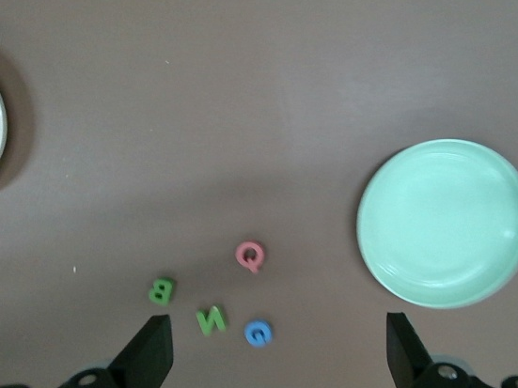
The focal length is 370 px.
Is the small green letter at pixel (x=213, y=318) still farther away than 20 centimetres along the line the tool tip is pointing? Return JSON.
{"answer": true}
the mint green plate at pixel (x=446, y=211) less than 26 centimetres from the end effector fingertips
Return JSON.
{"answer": false}
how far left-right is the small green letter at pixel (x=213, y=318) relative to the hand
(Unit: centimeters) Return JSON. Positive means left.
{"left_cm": 10.0}
